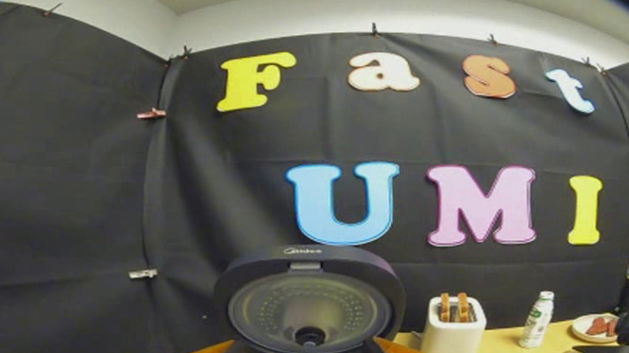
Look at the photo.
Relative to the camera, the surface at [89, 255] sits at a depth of 734 millimeters.
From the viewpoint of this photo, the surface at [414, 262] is 861 millimeters away.
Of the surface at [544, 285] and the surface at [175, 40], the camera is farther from the surface at [175, 40].
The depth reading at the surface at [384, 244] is 890 millimeters.
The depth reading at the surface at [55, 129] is 641 millimeters.
